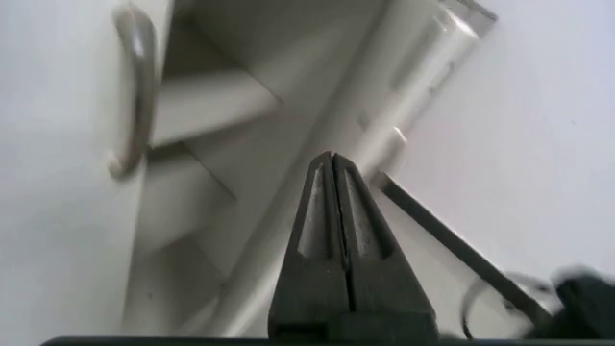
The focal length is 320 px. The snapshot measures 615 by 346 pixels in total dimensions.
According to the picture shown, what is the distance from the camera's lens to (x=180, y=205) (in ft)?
1.967

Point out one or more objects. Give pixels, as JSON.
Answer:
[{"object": "shelves", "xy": [207, 101]}]

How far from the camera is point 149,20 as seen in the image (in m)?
0.166

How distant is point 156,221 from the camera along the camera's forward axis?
564mm

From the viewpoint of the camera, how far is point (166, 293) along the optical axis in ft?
2.245

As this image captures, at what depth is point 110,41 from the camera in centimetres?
15.8

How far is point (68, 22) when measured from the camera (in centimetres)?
13.8
